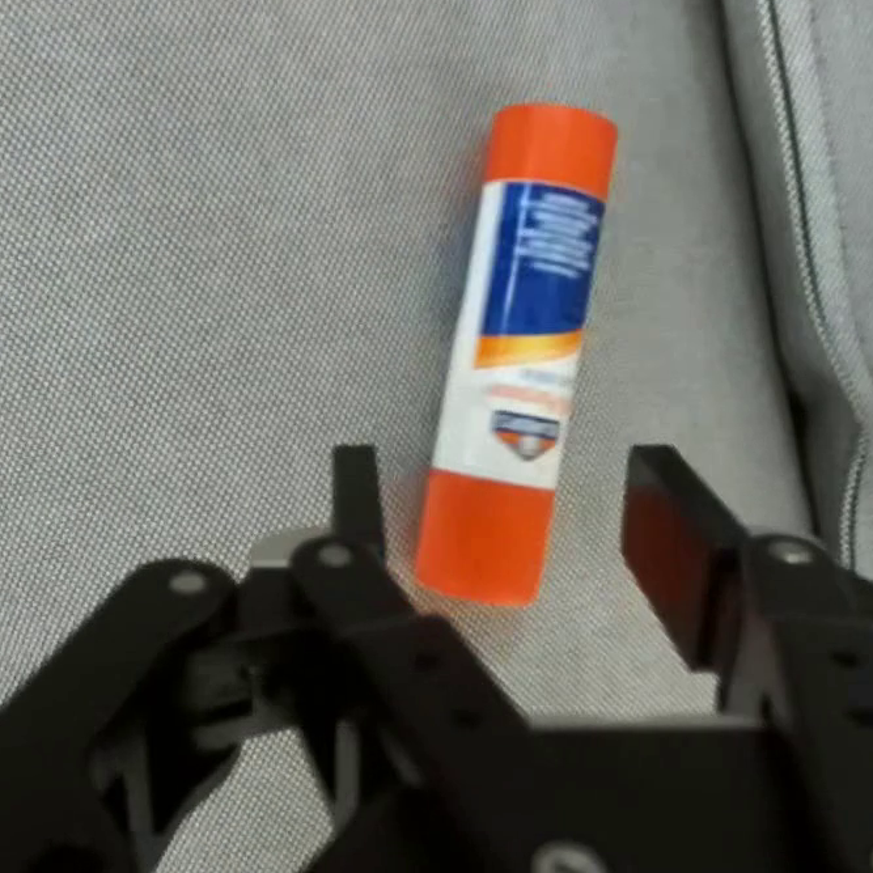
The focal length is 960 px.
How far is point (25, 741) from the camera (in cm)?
9.1
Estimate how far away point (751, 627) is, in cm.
11.5
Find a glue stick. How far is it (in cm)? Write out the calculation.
Position in the image: (501, 436)
Edge pixels: (454, 342), (576, 363)
Span in the image = √((576 − 454)² + (363 − 342)²) = 124 px
Actual span ≈ 2.6 cm
Distance = focal length × actual span ÷ span in the image = 960 × 2.6 ÷ 124 = 20.1 cm
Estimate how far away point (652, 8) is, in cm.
24.9
